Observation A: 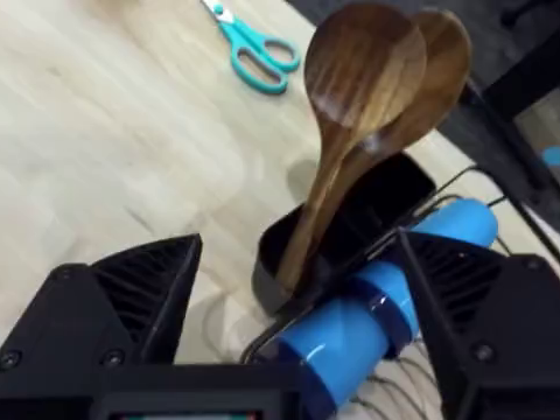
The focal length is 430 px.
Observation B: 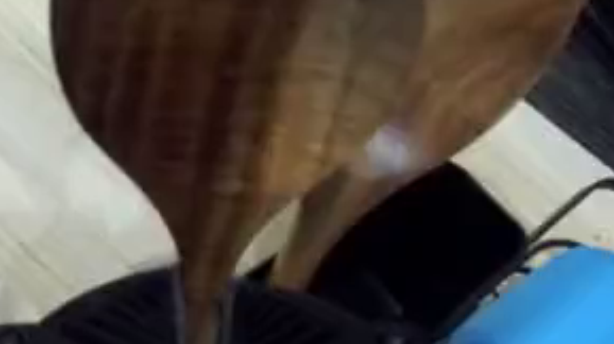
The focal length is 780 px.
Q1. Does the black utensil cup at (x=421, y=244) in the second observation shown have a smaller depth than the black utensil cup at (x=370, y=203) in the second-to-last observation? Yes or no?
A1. Yes

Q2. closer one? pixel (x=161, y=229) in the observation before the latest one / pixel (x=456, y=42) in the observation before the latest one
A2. Pixel (x=456, y=42) in the observation before the latest one

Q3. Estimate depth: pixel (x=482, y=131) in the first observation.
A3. About 165.9 cm

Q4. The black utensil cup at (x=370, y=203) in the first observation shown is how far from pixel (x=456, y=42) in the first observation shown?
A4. About 18.3 cm

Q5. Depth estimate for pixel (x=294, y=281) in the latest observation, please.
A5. About 23.4 cm

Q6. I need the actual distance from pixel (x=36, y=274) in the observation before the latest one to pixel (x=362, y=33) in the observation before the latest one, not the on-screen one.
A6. About 32.5 cm

